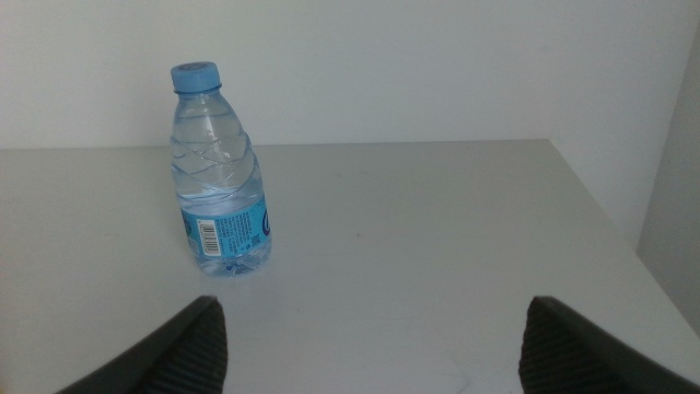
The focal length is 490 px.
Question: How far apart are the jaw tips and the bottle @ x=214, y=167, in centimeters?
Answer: 26.8 centimeters.

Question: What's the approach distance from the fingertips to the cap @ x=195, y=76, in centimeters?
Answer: 24.0 centimeters.

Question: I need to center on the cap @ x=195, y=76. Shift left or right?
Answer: Left.

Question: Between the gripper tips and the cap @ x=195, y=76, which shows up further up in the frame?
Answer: The cap @ x=195, y=76.

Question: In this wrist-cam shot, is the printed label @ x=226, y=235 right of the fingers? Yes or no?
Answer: No.

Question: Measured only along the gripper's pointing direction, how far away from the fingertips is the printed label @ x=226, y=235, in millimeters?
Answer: 250 millimeters.

